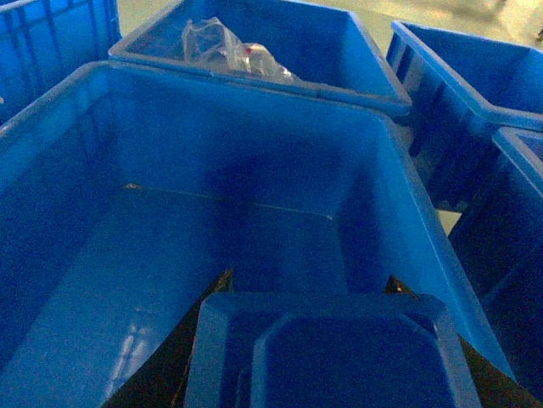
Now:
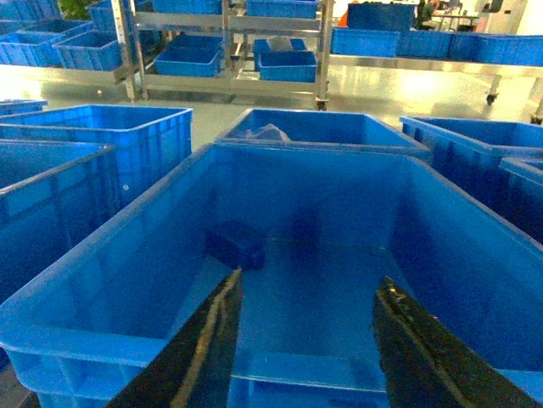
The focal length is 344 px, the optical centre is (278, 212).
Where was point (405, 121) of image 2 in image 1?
[396, 31]
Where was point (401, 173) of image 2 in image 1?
[365, 137]
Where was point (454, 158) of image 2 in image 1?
[441, 103]
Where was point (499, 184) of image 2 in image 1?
[485, 157]
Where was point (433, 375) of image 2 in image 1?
on the gripper
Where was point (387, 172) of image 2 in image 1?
[347, 132]
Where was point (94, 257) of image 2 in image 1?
out of view
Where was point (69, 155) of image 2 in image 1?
out of view
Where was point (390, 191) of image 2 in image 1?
[348, 156]
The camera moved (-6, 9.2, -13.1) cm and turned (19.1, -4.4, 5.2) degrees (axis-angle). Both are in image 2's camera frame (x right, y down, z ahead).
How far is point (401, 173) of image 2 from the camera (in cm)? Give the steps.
Same point in image 1: (365, 137)
Lens distortion: small
Corrected for the turn = (365, 137) rotated by (-19.1, 4.4, -5.2) degrees = (390, 244)
Parallax in y = 244 − 173 = 71 px
Pixels from centre = 244 − 212 = 32 px
Depth = (focal length × move down − pixels from centre × move ahead) ÷ parallax = (344 × 9.2 − 32 × (-13.1)) ÷ 71 = (3164.8 − (-419.2)) ÷ 71 = 3584 ÷ 71 = 50.5 cm
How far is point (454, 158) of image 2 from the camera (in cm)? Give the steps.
Same point in image 1: (441, 103)
Lens distortion: small
Corrected for the turn = (441, 103) rotated by (-19.1, 4.4, -5.2) degrees = (459, 204)
Parallax in y = 204 − 158 = 46 px
Pixels from centre = 204 − 212 = -8 px
Depth = (focal length × move down − pixels from centre × move ahead) ÷ parallax = (344 × 9.2 − (-8) × (-13.1)) ÷ 46 = (3164.8 − 104.8) ÷ 46 = 3060 ÷ 46 = 66.5 cm
